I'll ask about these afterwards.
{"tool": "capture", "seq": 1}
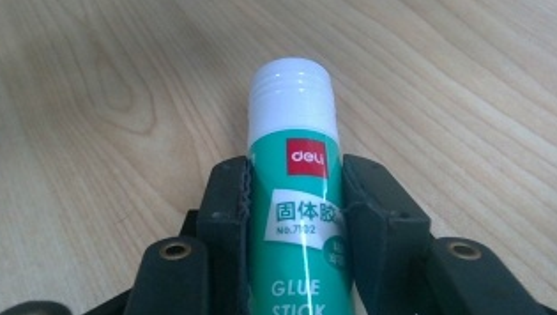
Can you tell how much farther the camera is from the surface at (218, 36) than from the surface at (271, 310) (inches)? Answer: 3.2 inches, approximately.
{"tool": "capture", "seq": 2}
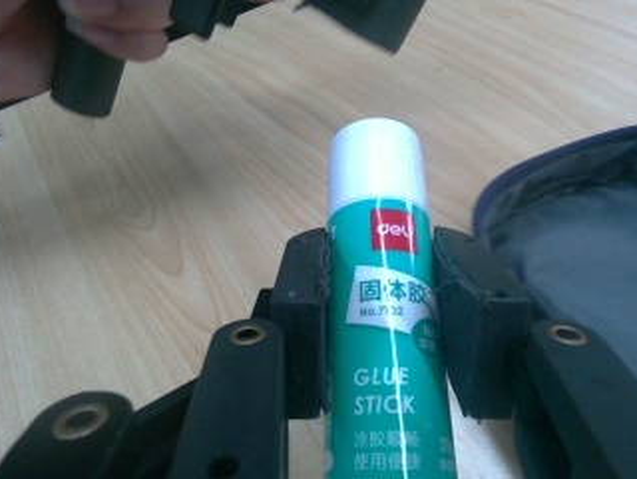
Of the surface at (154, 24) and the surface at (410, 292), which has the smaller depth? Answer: The surface at (410, 292) is closer to the camera.
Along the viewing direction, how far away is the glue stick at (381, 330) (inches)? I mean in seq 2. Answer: The camera is 3.2 inches from the glue stick at (381, 330).
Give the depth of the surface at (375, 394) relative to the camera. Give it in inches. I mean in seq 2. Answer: Maybe 3.0 inches.
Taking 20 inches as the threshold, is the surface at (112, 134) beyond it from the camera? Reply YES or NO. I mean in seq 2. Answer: NO
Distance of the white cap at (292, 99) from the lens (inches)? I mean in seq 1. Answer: Approximately 3.8 inches.
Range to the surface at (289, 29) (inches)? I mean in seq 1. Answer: Roughly 6.1 inches.
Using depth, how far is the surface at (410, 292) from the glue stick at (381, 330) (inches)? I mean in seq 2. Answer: Best guess: 0.4 inches.
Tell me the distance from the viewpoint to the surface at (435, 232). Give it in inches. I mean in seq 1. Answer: The surface at (435, 232) sits about 4.3 inches away.
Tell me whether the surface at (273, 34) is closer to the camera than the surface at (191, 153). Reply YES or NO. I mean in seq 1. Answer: NO
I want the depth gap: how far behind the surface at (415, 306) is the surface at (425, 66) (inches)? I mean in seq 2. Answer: Looks like 8.1 inches.
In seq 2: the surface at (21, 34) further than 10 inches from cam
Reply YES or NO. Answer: NO
